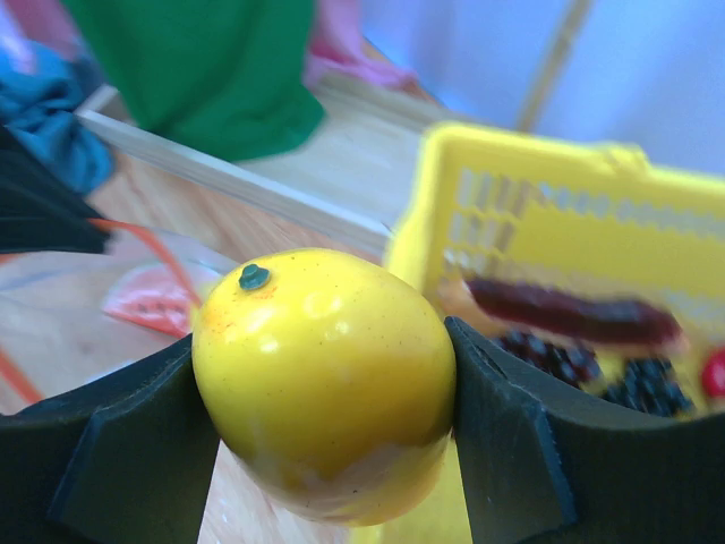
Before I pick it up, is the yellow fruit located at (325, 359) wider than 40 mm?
yes
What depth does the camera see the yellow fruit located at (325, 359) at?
Close to 92 mm.
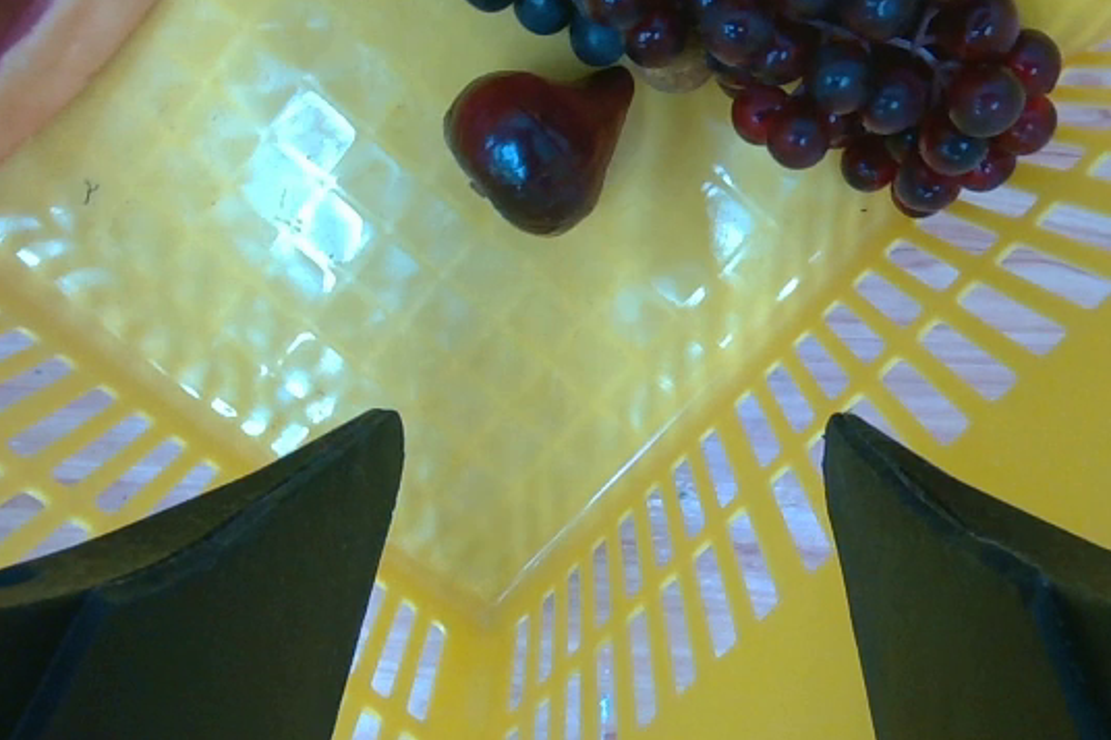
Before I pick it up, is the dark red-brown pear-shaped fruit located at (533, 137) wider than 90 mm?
no
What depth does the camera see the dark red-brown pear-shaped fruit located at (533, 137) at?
Close to 220 mm.
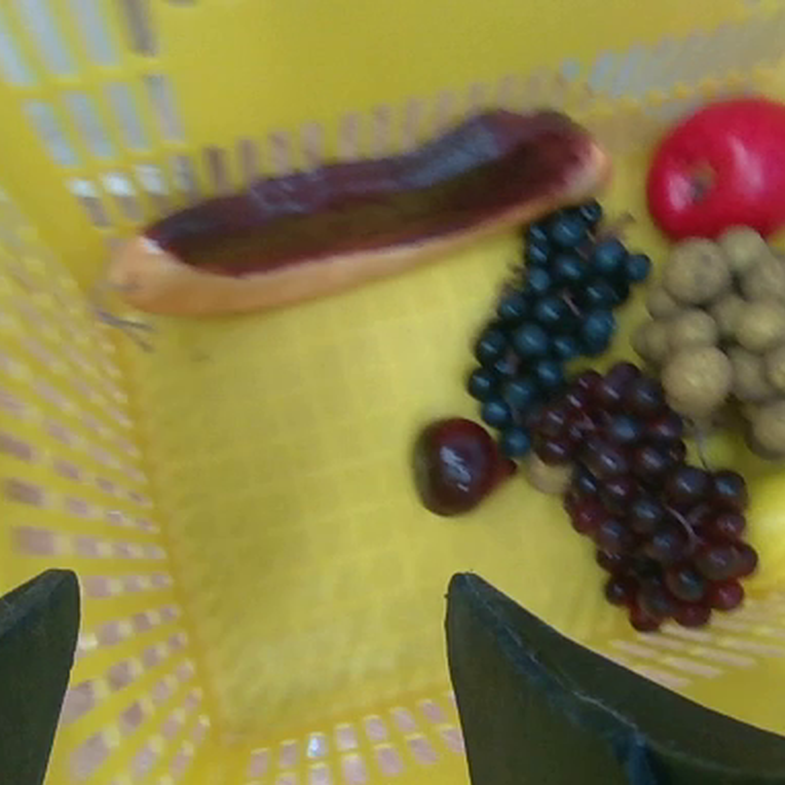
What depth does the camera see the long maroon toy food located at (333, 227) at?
Close to 388 mm.
